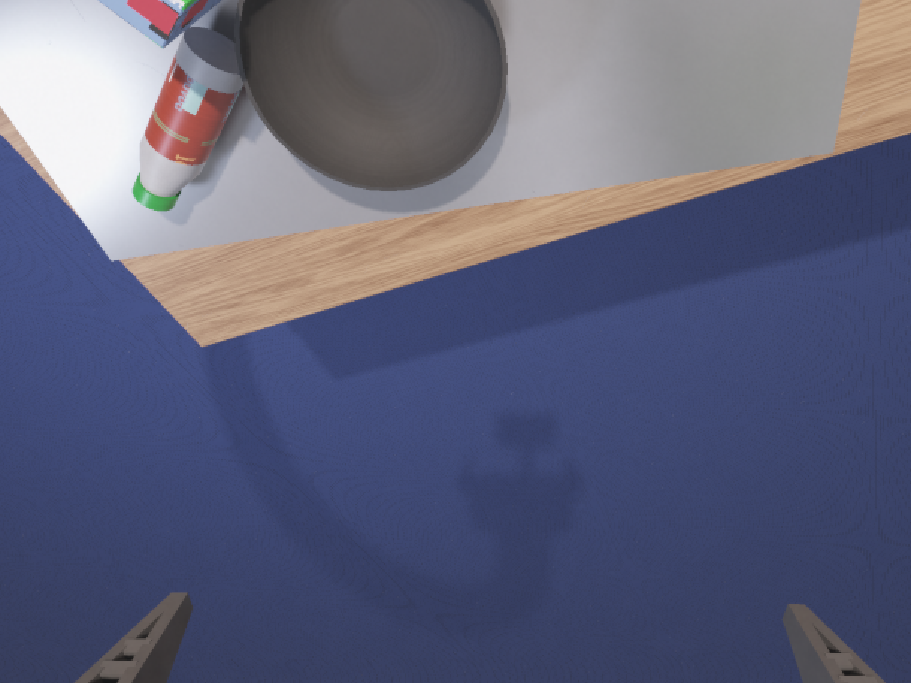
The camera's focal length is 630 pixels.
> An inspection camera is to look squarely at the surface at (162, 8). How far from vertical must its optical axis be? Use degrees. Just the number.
0
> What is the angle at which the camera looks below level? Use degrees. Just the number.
46
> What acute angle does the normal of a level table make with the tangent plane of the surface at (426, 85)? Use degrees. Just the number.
86
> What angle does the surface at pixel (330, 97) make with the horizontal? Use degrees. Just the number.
30
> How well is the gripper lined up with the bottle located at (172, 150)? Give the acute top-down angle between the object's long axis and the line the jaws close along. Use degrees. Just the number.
54
